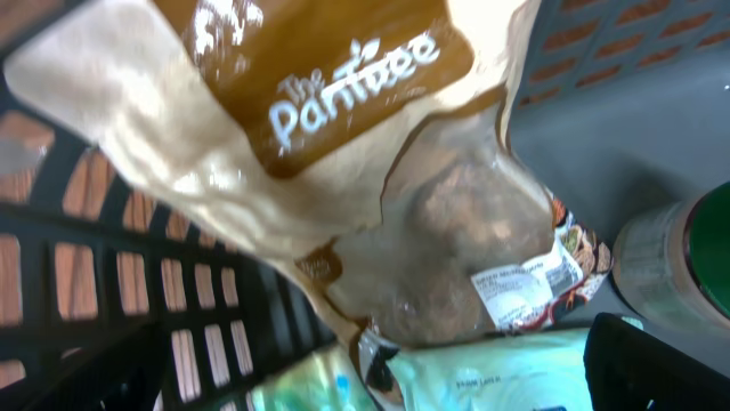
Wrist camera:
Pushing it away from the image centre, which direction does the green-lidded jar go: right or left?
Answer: right
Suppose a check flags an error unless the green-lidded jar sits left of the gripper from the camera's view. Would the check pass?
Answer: no
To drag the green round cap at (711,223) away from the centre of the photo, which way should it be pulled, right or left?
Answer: right
